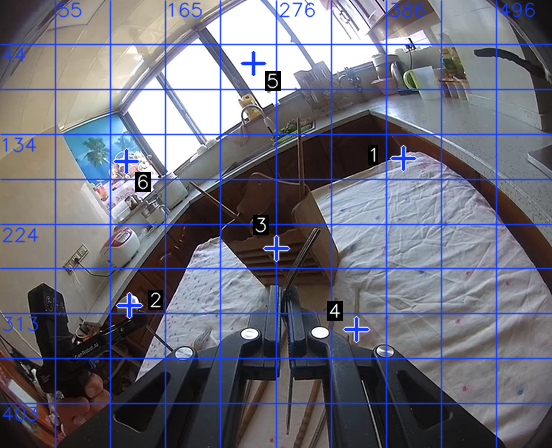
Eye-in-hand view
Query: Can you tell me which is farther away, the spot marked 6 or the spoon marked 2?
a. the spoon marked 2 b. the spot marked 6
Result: b
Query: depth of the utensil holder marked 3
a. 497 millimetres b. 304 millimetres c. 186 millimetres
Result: b
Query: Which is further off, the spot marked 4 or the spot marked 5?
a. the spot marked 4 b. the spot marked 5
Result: b
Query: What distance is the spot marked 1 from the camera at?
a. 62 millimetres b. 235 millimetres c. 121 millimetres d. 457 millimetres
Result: d
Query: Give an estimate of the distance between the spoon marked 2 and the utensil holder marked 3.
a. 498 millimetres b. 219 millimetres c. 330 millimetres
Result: b
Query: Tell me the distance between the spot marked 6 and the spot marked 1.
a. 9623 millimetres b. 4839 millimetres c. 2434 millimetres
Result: c
